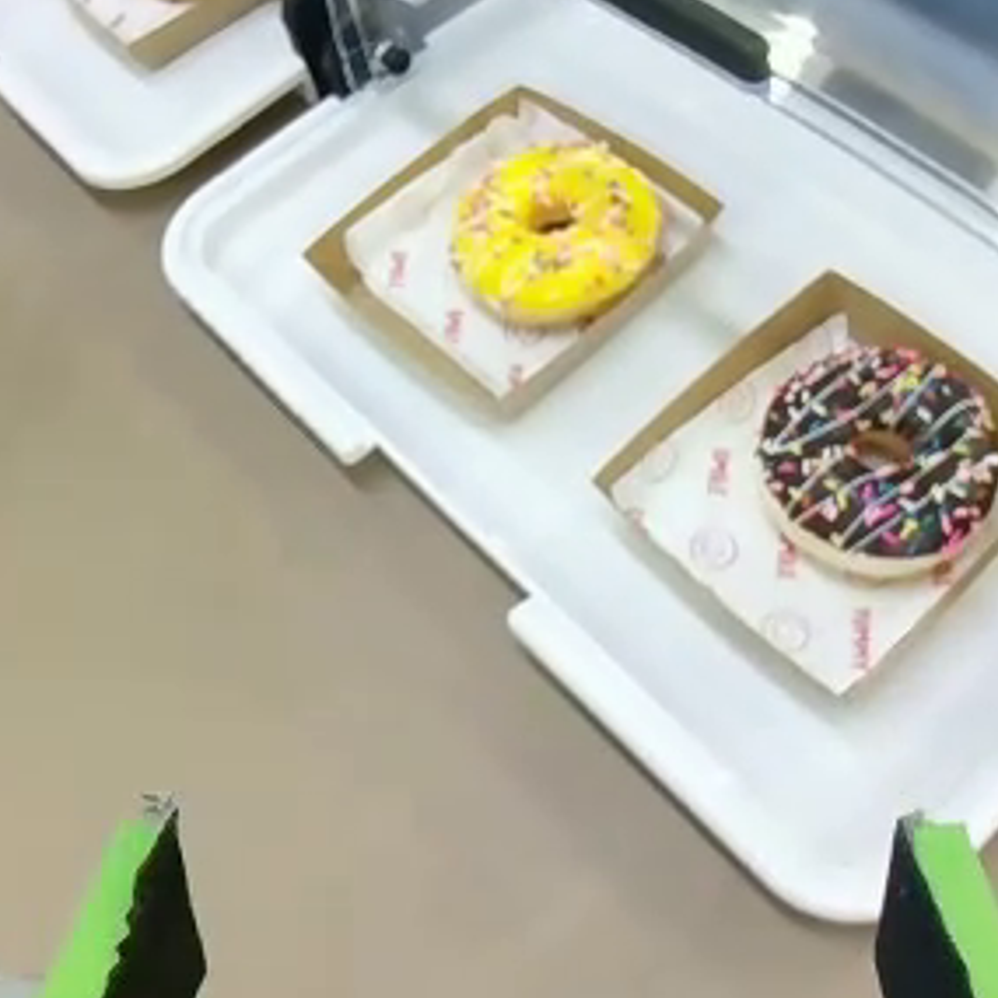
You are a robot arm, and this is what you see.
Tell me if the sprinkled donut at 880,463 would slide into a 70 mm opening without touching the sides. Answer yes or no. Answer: No.
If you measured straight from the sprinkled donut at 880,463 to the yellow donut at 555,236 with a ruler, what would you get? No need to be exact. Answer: Just about 175 mm.
